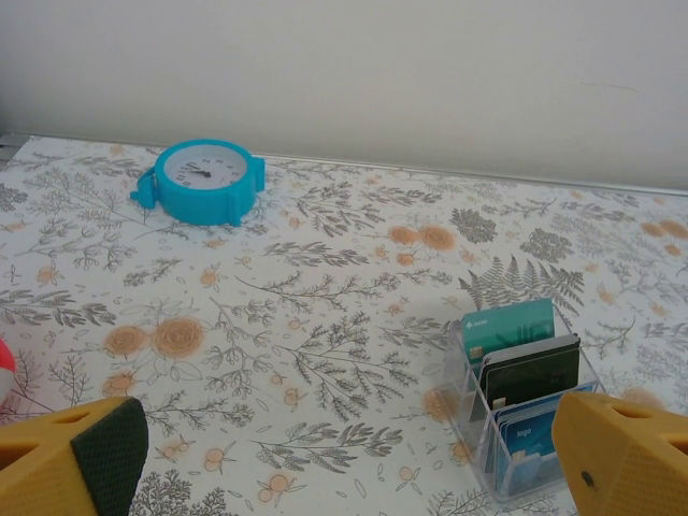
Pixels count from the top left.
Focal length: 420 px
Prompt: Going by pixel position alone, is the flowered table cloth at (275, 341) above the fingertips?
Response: yes

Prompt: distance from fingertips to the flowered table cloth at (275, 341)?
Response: ~27.7 cm

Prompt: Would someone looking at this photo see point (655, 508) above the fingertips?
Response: no

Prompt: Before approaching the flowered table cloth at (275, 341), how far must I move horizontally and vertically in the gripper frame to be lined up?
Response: left 5.9 cm / down 14.8 cm

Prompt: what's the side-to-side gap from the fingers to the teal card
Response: right 11.2 cm

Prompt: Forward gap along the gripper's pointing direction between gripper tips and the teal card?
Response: ~20.2 cm

